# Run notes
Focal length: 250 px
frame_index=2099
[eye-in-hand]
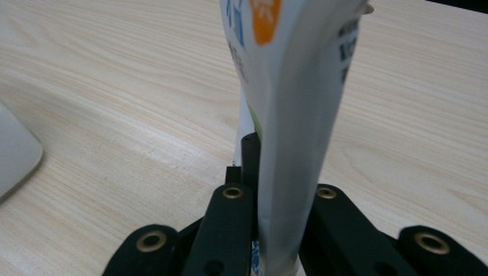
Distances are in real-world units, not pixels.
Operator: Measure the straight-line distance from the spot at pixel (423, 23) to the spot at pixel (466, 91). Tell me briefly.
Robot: Close to 5.4in.
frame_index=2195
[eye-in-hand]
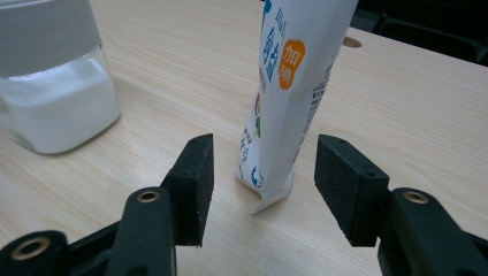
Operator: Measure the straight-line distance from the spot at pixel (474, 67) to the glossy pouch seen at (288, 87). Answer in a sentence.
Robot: It's about 19.6in.
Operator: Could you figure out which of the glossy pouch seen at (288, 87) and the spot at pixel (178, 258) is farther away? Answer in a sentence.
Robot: The spot at pixel (178, 258) sits farther back.
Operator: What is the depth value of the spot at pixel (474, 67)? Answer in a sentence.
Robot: The camera is 16.3in from the spot at pixel (474, 67).
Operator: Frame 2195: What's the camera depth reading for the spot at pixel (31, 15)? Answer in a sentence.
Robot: It's about 5.1in away.
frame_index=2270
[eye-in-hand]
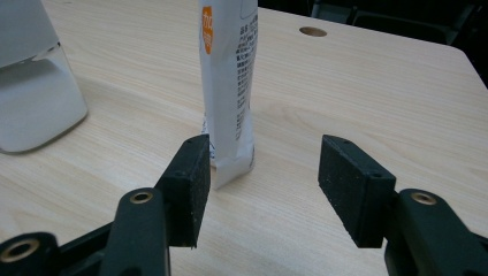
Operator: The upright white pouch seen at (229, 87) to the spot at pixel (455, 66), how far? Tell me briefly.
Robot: Roughly 17.0in.
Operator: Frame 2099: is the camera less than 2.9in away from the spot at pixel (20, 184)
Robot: No
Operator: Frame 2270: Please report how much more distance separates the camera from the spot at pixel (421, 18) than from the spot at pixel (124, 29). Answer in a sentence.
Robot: Depth difference is 37.9in.
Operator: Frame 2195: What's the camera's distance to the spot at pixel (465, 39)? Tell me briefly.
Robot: About 49.5in from the camera.
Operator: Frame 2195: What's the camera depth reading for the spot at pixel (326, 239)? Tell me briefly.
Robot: Somewhere near 6.4in.
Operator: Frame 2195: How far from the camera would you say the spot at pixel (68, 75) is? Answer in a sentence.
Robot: That's 6.4in.
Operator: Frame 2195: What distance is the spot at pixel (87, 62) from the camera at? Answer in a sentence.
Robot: I'd estimate 6.7in.
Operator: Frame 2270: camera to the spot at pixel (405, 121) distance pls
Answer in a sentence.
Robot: The depth is 10.2in.
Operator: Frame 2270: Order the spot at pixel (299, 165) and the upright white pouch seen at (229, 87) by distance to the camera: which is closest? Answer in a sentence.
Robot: Pretty sure it's the upright white pouch seen at (229, 87).
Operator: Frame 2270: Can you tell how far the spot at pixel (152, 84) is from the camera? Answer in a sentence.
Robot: The depth is 10.8in.
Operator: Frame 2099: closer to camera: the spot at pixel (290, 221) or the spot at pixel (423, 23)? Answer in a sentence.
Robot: The spot at pixel (290, 221) is in front.
